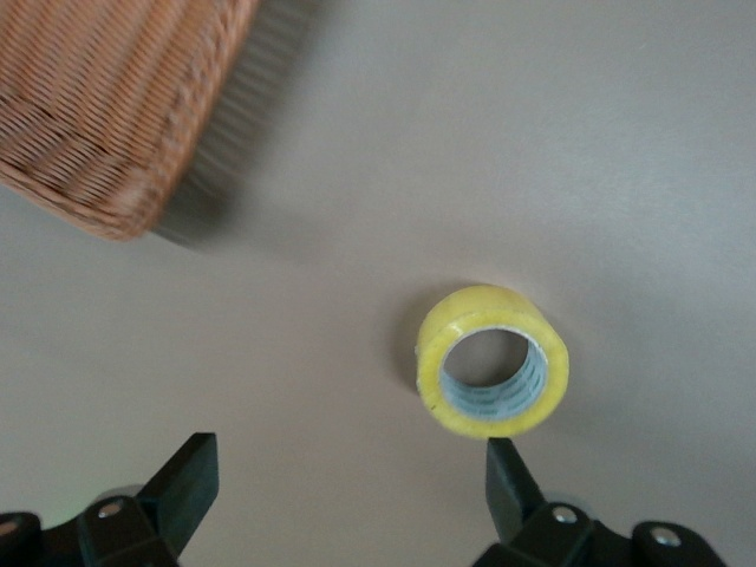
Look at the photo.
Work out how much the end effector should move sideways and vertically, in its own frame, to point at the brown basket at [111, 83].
Aligning the claw with the brown basket at [111, 83] in the gripper's frame takes 0.186 meters left and 0.196 meters up.
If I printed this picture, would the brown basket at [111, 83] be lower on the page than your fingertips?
No.
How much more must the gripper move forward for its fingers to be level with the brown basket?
In the pointing direction, the distance still to close between the jaws and the brown basket is 0.183 meters.
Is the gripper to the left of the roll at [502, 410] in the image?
Yes.
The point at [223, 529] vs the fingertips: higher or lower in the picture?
The point at [223, 529] is lower in the picture.
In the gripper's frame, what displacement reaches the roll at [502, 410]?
The fingertips will meet the roll at [502, 410] after a gripper-frame move of 0.107 meters right, 0.053 meters down and 0.199 meters forward.
